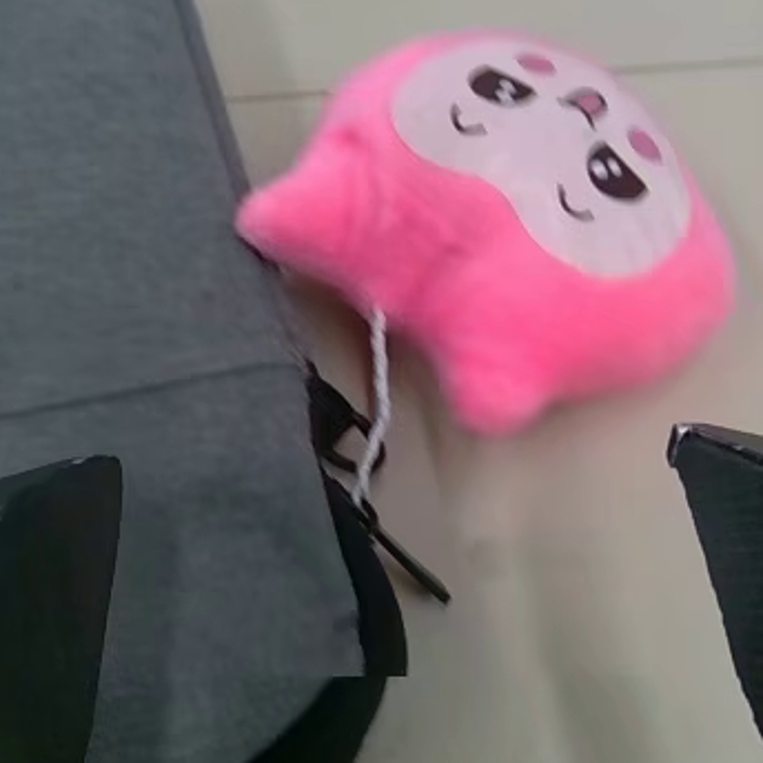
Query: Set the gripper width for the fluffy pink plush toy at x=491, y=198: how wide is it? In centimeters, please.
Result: 9.4
